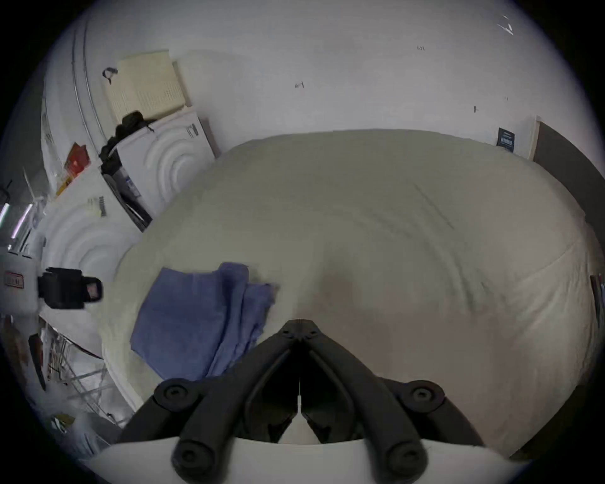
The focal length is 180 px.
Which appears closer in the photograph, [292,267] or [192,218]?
[292,267]

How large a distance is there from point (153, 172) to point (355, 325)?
2.969 ft

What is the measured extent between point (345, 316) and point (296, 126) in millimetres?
993

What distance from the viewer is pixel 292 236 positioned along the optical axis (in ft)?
0.95

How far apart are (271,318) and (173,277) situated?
217mm

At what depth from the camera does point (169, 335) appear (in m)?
0.19

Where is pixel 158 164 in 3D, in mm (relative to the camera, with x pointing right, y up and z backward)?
(-650, 353, -587)

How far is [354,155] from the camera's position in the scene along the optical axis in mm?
480

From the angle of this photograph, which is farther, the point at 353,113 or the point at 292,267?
the point at 353,113

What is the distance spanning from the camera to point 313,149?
0.58 m

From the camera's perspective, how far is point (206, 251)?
312mm

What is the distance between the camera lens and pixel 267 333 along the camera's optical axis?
0.19m

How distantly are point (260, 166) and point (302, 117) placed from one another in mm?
509

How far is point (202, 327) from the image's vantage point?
0.658ft

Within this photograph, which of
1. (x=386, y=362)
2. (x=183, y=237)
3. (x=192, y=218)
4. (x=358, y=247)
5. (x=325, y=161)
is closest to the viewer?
(x=386, y=362)

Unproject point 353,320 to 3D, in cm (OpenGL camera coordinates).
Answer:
(5.6, -8.6, -18.0)

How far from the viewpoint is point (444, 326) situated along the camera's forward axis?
144 millimetres

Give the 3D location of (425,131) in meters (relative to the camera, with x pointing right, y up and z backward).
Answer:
(0.618, 0.557, -0.649)

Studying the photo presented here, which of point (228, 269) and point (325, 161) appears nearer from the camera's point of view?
point (228, 269)

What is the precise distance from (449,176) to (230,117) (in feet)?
3.72

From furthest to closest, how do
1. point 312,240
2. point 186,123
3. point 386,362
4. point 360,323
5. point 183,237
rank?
point 186,123 > point 183,237 > point 312,240 > point 360,323 > point 386,362

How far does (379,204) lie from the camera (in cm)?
30.0

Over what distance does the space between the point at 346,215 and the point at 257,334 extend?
227 millimetres
